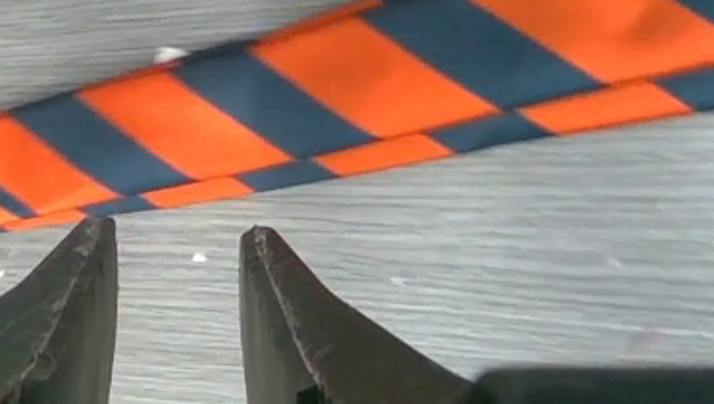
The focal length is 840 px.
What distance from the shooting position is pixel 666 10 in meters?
0.204

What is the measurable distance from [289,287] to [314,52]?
4.81 inches

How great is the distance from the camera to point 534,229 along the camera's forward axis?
23.5 centimetres

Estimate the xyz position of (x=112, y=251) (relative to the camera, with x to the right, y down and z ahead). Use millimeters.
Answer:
(-40, 8, 132)

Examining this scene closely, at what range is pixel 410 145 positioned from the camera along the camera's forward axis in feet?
0.748

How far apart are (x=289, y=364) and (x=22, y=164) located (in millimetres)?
188

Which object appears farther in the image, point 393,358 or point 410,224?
point 410,224

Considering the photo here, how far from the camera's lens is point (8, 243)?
27.1 cm

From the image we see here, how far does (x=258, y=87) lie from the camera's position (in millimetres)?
224

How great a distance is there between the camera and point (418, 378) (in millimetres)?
83

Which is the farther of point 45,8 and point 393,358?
point 45,8

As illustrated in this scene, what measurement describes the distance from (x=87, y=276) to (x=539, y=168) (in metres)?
0.147

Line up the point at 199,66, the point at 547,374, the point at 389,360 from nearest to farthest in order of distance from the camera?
the point at 547,374
the point at 389,360
the point at 199,66

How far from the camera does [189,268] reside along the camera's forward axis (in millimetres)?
260

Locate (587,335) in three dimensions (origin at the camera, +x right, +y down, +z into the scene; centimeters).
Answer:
(6.0, 3.5, 24.3)

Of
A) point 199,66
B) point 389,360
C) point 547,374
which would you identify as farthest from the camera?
point 199,66

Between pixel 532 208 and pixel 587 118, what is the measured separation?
0.029 m

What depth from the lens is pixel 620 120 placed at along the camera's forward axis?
0.219m

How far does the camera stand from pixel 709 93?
0.212 metres

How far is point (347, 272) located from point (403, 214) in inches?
0.98

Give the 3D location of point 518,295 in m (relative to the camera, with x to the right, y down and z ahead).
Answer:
(0.042, 0.025, 0.242)

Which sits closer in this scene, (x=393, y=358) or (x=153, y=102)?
(x=393, y=358)

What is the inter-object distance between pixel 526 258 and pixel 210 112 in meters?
0.094
